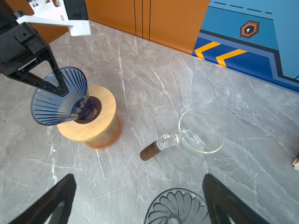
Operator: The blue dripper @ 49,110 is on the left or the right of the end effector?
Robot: Left
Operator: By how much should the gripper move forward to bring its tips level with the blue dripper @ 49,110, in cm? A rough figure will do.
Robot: About 14 cm
